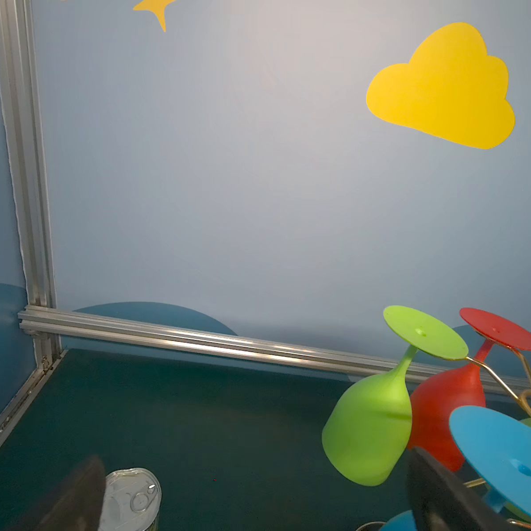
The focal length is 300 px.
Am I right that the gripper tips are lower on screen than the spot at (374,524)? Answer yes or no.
no
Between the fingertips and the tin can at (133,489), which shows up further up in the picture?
the fingertips
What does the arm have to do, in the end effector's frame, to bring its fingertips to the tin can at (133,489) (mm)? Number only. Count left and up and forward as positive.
+131, -244, +149
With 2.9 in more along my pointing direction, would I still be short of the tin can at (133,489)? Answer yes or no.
yes
